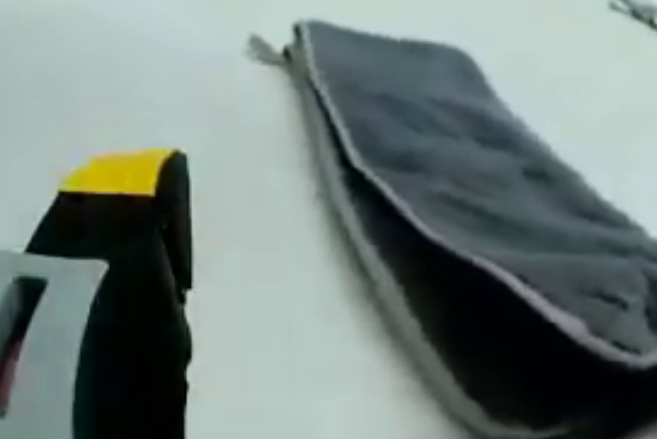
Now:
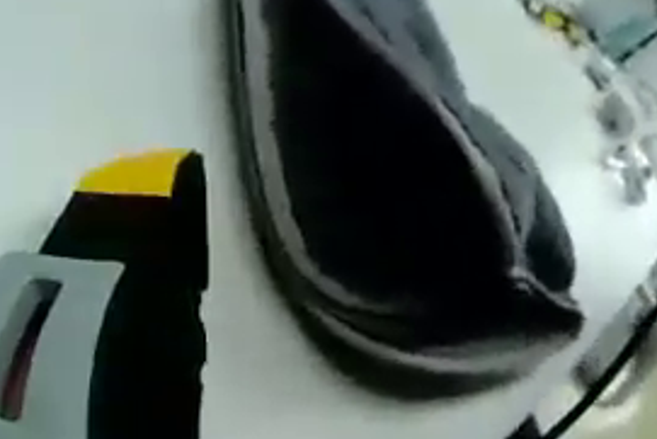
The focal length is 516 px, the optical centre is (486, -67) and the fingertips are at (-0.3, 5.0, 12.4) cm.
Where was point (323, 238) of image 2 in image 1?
[496, 403]
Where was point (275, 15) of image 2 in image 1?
[390, 257]
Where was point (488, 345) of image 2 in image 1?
out of view
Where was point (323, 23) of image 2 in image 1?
[426, 250]
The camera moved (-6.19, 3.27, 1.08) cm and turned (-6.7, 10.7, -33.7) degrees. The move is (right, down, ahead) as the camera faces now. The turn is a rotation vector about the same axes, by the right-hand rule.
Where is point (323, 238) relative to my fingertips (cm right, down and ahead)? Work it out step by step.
Match in image 1: (496, 403)
Lens distortion: too large to triangulate
Depth ≈ 13.1 cm
Right of the camera ≈ -5.0 cm
Down from the camera ≈ 9.3 cm
From the fingertips = (right, down, depth) − fingertips = (-5.0, 9.3, 13.1) − (-0.3, 5.0, 12.4) = (-4.7, 4.3, 0.7) cm
Between the fingers? no
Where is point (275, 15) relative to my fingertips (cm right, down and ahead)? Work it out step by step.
Match in image 1: (390, 257)
Lens distortion: too large to triangulate
Depth ≈ 18.0 cm
Right of the camera ≈ -7.9 cm
Down from the camera ≈ 3.1 cm
From the fingertips = (right, down, depth) − fingertips = (-7.9, 3.1, 18.0) − (-0.3, 5.0, 12.4) = (-7.6, -1.9, 5.6) cm
Between the fingers? no
